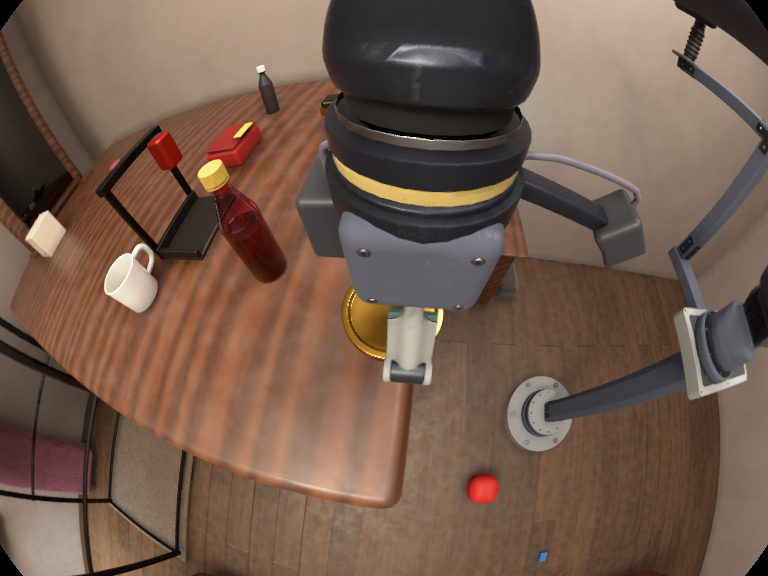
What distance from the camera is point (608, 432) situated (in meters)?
0.974

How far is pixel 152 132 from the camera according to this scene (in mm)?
297

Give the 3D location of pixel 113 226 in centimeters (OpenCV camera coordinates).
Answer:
(-71.5, -16.3, 47.5)

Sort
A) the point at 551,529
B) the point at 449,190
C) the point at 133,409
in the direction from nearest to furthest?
the point at 449,190 < the point at 133,409 < the point at 551,529

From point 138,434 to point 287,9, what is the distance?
213.0 centimetres

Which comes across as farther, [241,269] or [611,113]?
[611,113]

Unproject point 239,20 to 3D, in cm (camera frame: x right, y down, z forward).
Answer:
(-48.7, -90.2, 53.3)

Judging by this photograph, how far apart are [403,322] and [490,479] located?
1135 mm

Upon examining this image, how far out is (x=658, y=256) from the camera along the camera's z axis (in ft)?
4.007

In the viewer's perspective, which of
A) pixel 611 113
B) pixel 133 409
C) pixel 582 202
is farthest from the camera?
pixel 611 113

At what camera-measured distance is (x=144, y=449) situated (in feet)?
3.192

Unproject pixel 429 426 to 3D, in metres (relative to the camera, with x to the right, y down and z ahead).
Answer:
(0.199, 0.606, 1.105)

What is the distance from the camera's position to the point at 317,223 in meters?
0.102

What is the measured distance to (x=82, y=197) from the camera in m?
0.626

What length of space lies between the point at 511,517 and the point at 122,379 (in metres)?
1.438

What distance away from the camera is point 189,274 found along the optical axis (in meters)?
0.376

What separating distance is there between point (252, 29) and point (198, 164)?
564 mm

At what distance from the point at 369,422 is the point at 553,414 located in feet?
3.353

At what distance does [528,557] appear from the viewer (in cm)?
72.4

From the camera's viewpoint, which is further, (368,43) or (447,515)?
(447,515)

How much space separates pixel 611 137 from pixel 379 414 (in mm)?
1266

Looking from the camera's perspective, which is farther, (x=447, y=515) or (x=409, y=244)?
(x=447, y=515)

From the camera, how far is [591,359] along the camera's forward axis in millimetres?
1179
